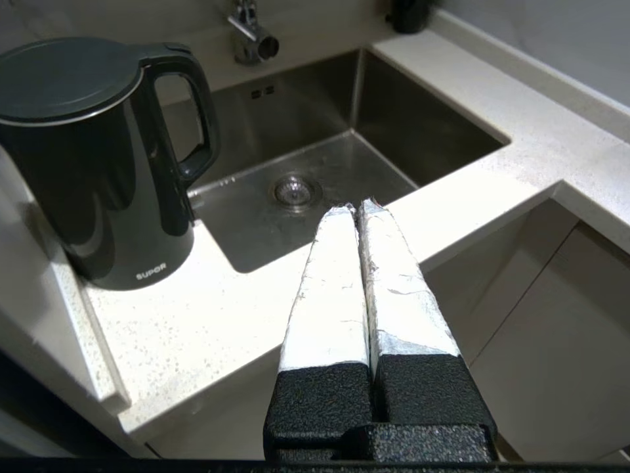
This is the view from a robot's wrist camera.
Depth estimate for point (76,208), please.
a) 714 mm
b) 2884 mm
c) 355 mm
d) 1435 mm
c
From where this photo was taken, how far away is point (98,233)?
a) 576 mm
b) 254 mm
c) 383 mm
d) 866 mm
c
What distance is point (219,211) from the camera at?
a) 857 mm
b) 1320 mm
c) 557 mm
a
Estimate the camera's range to point (152,58).
a) 541 mm
b) 366 mm
c) 800 mm
b
More than 500 mm between the camera and point (63,269)?
a) No
b) Yes
a
Give the depth of point (607,213) relative to the camera.
a) 1132 mm
b) 602 mm
c) 320 mm
b
If I'm looking through this camera, how far away is point (516,229)?
a) 711 mm
b) 1273 mm
c) 2279 mm
d) 4083 mm
a
what is distance between point (516,229) and point (76,208)
a) 1275 mm
b) 643 mm
c) 2527 mm
b
